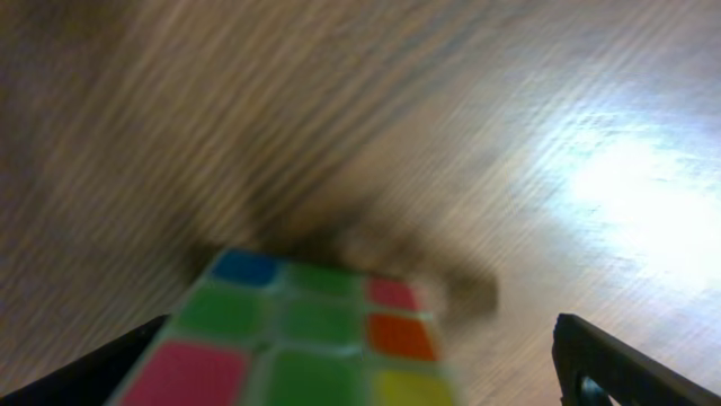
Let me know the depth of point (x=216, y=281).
8.7 cm.
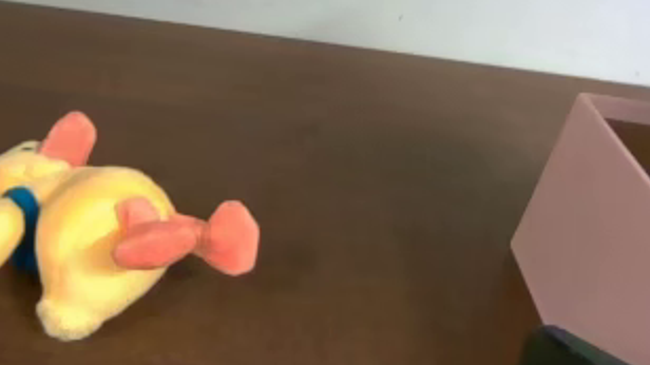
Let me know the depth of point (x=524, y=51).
65.1 cm.
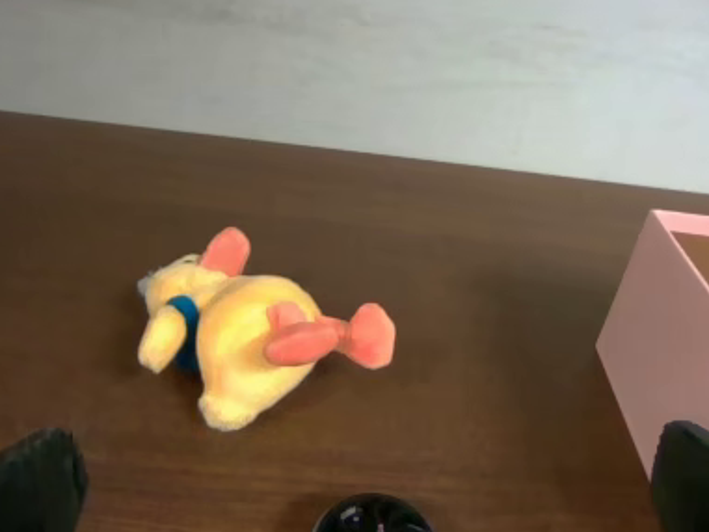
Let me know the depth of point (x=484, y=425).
32.9 cm.
